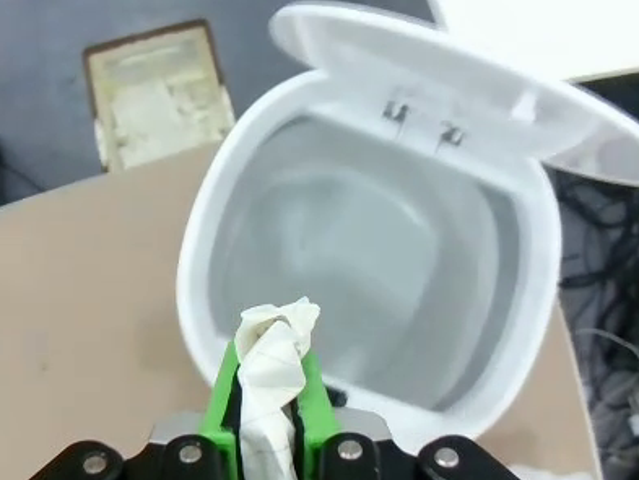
The spot at pixel (49,412): less than 50 cm from camera?
yes

Based on this photo, what's the distance between the spot at pixel (451,111) and the spot at pixel (438,363)? Use a full sentence.
In the real scene, the spot at pixel (451,111) and the spot at pixel (438,363) are separated by 10.5 cm, point to point.

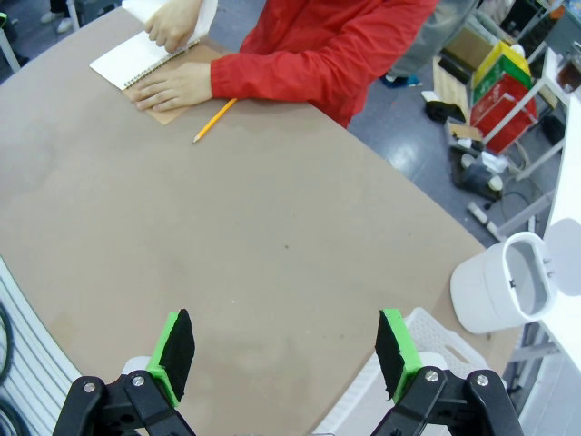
The spot at pixel (528,370): less than 70 cm from camera?
no

Based on this photo, what's the distance between the spot at pixel (528,370) and the spot at pixel (118,17)? Use a full sentence.
In the real scene, the spot at pixel (528,370) and the spot at pixel (118,17) are separated by 232.2 cm, point to point.

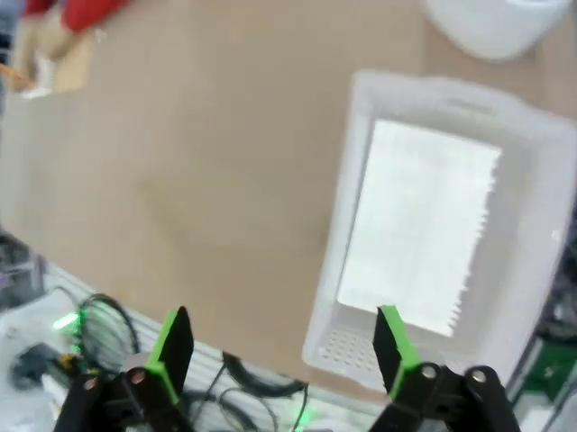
The spot at pixel (144,257): less than 110 cm from camera?
yes

Based on this photo, what's the distance between the spot at pixel (236,201) and the spot at pixel (361,208)? Use a full sentence.
In the real scene, the spot at pixel (236,201) and the spot at pixel (361,208) are separated by 15.4 cm, point to point.

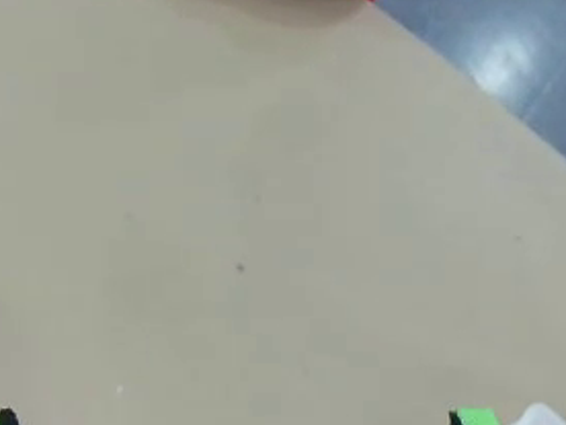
The spot at pixel (402,37): less than 40 cm from camera?
no

Based on this photo, what's the distance between the spot at pixel (273,257) and the spot at pixel (39,313)? Use a full sentence.
In the real scene, the spot at pixel (273,257) and the spot at pixel (39,313) are separated by 15.6 cm, point to point.

